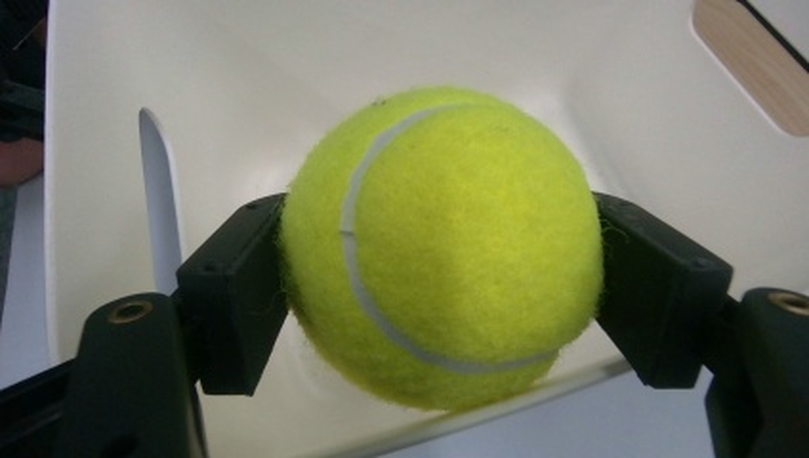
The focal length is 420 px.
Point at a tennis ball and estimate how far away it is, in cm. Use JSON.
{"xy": [441, 233], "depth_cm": 7.2}
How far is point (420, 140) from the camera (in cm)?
7.4
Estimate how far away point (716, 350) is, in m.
0.071
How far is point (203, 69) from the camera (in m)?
0.183
